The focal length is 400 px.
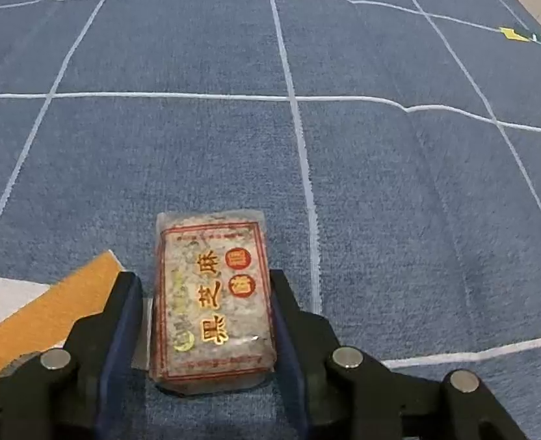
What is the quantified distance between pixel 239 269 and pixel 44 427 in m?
0.068

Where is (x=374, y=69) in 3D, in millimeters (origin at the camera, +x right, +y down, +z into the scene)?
(62, -83, 212)

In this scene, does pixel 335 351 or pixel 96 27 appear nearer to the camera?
pixel 335 351

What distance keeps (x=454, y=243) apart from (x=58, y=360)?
14.3 cm

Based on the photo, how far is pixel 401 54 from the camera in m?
0.226

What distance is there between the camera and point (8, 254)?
12.6 centimetres

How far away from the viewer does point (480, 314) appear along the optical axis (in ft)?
0.436

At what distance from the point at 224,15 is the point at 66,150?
14.3cm

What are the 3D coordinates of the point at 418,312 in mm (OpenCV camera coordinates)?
(53, 33, 132)

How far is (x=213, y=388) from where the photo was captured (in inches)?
4.17

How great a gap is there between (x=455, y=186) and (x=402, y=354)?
8.3 cm

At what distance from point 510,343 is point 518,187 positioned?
8.2 centimetres

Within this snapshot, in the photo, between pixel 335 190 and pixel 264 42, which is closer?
pixel 335 190

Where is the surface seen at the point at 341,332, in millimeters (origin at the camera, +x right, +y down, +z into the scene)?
(24, 37, 126)

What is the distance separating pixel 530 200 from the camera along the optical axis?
0.168 m

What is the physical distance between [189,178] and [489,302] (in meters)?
0.129

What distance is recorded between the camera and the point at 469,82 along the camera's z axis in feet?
0.718

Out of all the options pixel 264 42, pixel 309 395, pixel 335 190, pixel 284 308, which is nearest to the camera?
pixel 309 395

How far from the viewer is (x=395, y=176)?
167 mm

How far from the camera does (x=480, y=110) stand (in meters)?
0.203

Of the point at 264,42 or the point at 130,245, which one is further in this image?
the point at 264,42

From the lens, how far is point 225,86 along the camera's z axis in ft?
0.626

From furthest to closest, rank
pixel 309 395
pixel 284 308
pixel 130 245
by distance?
1. pixel 130 245
2. pixel 284 308
3. pixel 309 395
